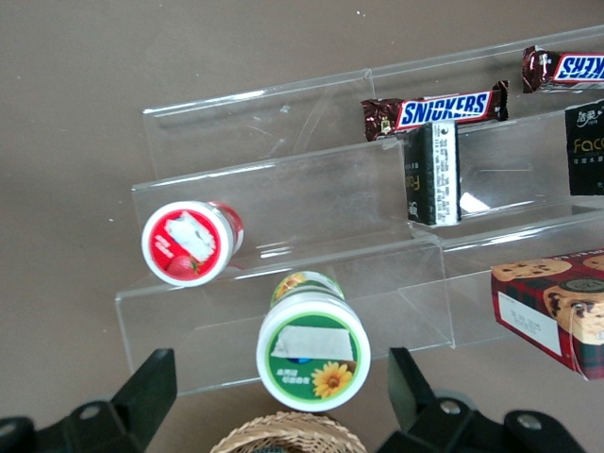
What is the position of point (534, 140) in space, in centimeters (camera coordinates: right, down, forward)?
(24.2, -9.2, 38.3)

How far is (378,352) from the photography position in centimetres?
25.9

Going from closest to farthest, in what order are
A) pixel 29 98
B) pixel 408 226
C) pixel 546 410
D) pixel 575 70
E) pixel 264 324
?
pixel 264 324
pixel 408 226
pixel 575 70
pixel 29 98
pixel 546 410

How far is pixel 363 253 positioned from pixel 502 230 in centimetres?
10.1

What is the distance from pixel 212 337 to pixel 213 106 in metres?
0.249

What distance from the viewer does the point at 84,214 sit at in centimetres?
39.3

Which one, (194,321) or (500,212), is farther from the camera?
(500,212)

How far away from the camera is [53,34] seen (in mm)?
379

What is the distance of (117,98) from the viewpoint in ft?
1.263

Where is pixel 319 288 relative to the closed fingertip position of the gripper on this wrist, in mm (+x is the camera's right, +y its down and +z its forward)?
(17, -20, 45)

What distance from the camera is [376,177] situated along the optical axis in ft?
1.030

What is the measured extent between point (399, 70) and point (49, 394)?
530 millimetres

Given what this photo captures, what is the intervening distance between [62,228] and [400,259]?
1.181 ft

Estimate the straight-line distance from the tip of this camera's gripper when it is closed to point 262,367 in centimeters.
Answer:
2.1

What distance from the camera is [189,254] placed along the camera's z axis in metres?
0.226

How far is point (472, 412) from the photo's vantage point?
9.4cm

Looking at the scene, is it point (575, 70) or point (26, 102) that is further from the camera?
point (26, 102)

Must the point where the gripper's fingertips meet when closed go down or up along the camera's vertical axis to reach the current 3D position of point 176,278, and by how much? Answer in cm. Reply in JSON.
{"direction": "up", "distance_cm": 2.1}

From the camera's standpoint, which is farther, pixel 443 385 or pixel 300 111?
pixel 443 385

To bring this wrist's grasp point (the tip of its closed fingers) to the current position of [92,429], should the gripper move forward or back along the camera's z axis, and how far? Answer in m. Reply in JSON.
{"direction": "back", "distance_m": 0.066}

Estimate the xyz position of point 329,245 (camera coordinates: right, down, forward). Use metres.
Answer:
(0.020, 0.016, 0.308)

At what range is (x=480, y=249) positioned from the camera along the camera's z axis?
0.256 meters

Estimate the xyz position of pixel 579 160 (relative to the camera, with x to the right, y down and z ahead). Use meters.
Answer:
(0.224, -0.054, 0.295)

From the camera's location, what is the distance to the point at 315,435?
0.357 m

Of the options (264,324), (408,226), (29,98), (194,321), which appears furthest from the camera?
(29,98)

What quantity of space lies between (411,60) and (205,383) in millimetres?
370

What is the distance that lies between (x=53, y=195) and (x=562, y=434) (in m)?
0.460
